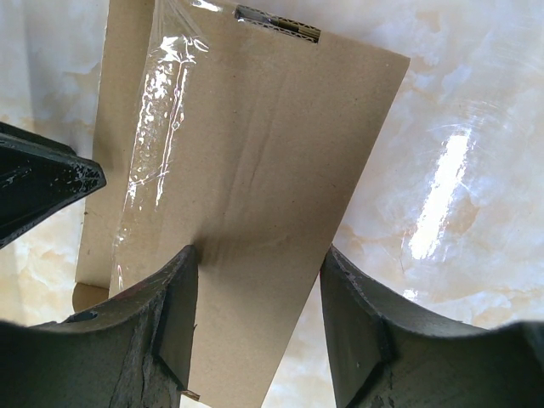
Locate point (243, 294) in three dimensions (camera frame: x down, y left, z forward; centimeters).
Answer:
(3.8, 1.2, 14.6)

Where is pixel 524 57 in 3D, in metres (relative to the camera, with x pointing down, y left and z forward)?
(-0.063, -0.107, 0.139)

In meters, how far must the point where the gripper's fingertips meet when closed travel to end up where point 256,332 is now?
0.037

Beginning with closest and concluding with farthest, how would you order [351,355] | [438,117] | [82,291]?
[351,355] → [438,117] → [82,291]

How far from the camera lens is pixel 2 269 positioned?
0.825 feet

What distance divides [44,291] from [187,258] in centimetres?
19.3

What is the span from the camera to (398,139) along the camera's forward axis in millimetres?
160

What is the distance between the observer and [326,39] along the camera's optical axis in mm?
108

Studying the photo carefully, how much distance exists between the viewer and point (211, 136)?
0.421 feet

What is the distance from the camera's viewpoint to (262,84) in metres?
0.117

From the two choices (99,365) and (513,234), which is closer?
(99,365)

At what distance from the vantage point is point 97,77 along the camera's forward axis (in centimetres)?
18.6

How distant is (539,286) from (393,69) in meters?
0.140

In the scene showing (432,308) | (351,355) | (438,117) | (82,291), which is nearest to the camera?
(351,355)

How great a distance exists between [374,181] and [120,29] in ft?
0.510

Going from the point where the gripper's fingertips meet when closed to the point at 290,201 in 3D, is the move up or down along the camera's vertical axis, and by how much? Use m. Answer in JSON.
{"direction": "up", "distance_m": 0.022}

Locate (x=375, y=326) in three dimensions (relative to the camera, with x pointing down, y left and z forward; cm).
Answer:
(2.6, -2.2, 7.1)

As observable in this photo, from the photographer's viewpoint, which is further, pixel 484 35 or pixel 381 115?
pixel 484 35

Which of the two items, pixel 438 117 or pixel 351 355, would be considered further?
pixel 438 117

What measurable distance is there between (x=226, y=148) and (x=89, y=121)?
11.6 centimetres

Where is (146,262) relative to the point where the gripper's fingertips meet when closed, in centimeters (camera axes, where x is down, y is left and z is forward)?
(0.6, 5.4, 0.5)

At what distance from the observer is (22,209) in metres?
0.152

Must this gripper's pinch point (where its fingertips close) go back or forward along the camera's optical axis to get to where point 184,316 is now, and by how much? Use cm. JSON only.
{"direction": "back", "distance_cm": 3.7}

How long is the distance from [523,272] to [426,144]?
8.2cm

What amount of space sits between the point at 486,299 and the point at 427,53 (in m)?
0.128

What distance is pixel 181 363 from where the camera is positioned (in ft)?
0.358

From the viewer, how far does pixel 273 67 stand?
114 millimetres
